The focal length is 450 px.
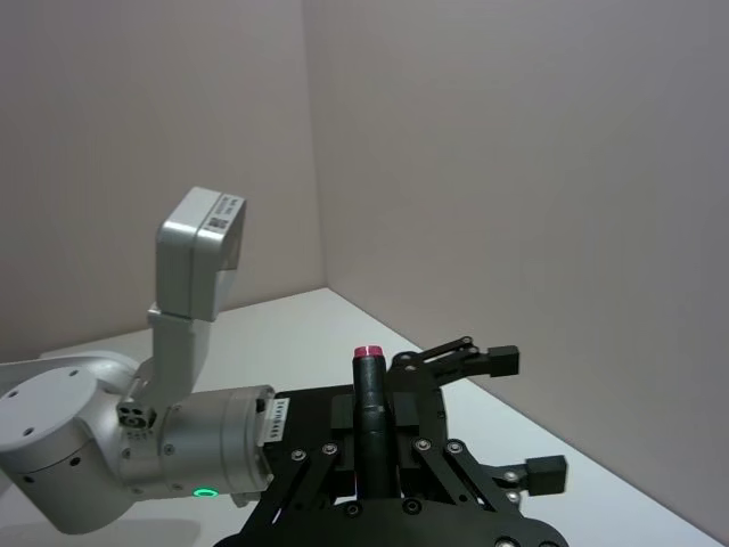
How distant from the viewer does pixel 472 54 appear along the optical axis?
46.2 cm

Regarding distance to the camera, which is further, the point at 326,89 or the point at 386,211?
the point at 326,89

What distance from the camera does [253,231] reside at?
863mm

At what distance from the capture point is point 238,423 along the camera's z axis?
23.6 centimetres

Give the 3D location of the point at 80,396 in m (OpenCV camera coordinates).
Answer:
(-0.151, 0.066, 0.239)

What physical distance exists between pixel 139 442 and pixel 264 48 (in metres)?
0.728

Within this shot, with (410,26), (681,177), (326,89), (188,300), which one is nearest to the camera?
(188,300)

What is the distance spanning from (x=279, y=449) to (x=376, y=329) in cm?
51.4

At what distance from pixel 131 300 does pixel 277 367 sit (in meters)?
0.335

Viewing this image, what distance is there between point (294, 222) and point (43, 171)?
1.369ft

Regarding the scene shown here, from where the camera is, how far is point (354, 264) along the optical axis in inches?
32.48

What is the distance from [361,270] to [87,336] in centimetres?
49.7

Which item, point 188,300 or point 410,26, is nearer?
point 188,300

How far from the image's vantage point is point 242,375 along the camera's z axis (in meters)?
0.641

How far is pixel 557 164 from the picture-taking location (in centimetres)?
40.1

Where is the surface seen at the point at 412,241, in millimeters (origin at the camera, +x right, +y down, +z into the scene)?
(73, -47, 638)

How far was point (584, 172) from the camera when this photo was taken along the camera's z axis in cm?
37.9

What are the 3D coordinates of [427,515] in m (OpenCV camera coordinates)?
(0.016, 0.057, 0.105)

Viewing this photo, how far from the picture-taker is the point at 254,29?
2.498 ft

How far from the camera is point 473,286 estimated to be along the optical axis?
0.541 metres

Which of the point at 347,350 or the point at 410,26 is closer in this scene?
the point at 410,26

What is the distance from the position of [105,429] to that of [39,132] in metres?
0.627

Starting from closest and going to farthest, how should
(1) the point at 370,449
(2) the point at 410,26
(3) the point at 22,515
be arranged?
(1) the point at 370,449 < (3) the point at 22,515 < (2) the point at 410,26
